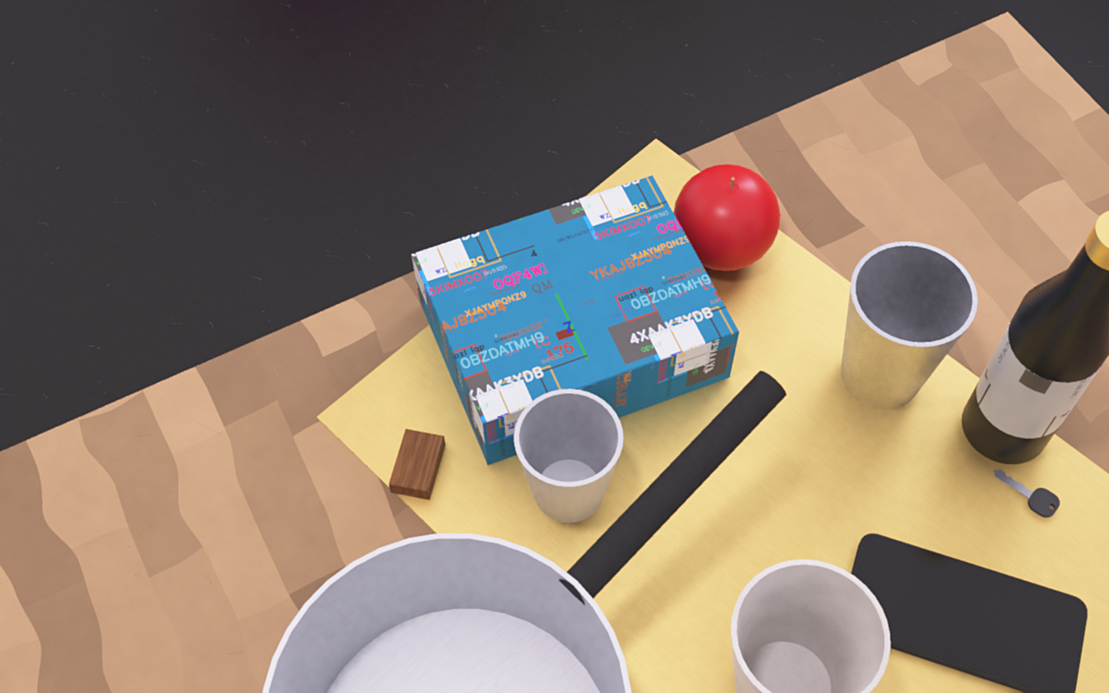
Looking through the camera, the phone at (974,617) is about 85 centimetres away.
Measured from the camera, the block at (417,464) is 90 centimetres away.
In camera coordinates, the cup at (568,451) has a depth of 90 centimetres.
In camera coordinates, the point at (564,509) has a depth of 86 centimetres.
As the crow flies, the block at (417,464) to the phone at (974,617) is 38 centimetres.
